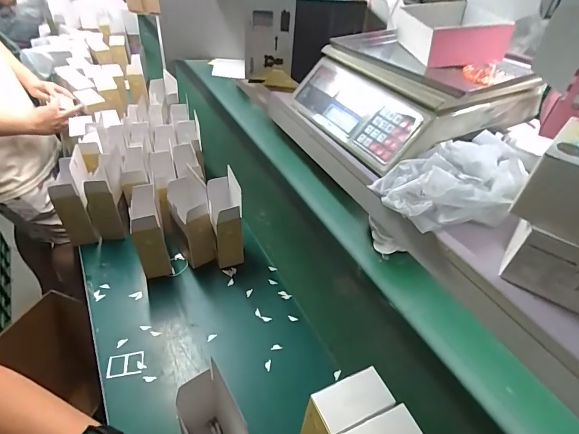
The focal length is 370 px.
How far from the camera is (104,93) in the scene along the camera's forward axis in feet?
4.168

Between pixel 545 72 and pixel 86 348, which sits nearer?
pixel 545 72

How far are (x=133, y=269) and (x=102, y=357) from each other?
23.7 centimetres

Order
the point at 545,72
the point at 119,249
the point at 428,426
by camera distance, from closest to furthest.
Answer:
the point at 545,72 < the point at 428,426 < the point at 119,249

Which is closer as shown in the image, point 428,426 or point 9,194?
point 428,426

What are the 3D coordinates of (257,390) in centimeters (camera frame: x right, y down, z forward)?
(-6.3, 34.7, 73.6)

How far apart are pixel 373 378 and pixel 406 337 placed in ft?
0.996

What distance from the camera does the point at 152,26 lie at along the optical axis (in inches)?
75.50

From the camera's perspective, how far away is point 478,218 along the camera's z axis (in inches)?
17.64

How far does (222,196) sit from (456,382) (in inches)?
26.53

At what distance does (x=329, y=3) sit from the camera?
0.654 m

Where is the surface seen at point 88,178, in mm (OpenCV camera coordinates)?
(-489, -94, 895)

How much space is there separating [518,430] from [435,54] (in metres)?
0.773

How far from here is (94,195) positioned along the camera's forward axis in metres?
0.871

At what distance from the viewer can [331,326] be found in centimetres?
86.5

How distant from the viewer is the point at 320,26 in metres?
0.674

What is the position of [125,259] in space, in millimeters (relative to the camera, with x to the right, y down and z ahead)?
(-425, 112, 954)

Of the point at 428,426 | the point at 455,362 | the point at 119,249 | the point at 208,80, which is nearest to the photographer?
the point at 428,426

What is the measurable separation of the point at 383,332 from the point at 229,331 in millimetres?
362

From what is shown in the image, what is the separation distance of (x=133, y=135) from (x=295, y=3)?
0.601m

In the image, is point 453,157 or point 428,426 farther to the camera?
point 428,426

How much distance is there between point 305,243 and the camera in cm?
103.5

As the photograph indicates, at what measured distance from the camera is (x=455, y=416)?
78.7 centimetres
